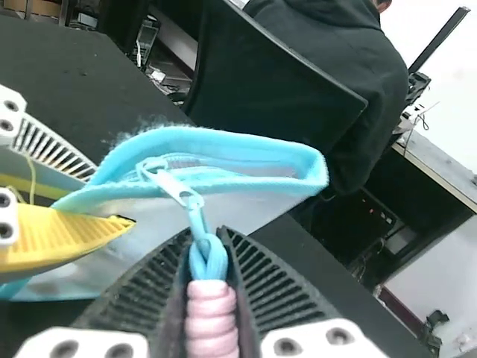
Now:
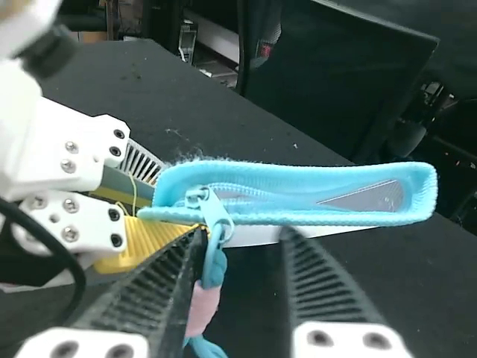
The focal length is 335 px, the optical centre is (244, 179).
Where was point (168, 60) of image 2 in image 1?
[120, 61]
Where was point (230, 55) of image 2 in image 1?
[188, 61]
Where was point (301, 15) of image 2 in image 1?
[261, 52]
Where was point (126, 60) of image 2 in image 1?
[72, 52]
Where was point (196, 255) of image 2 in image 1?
on the gripper
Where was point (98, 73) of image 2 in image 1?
[38, 60]
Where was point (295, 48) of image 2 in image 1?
[250, 81]
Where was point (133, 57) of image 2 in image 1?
[82, 49]
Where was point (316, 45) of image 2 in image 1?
[270, 83]
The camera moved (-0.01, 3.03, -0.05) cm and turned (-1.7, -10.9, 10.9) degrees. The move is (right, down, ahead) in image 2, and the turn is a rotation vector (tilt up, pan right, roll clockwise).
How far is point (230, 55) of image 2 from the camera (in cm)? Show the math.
Match in image 1: (188, 61)
Lens distortion: small
With the camera's turn undone = (188, 61) rotated by (1.7, 10.9, -10.9) degrees = (230, 59)
Shift in y = 59 - 55 = 4 px, too small to triangulate
Depth ≈ 252.0 cm
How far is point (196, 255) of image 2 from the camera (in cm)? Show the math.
Match in image 1: it moves with the camera, so can't triangulate
Depth ≈ 11.5 cm
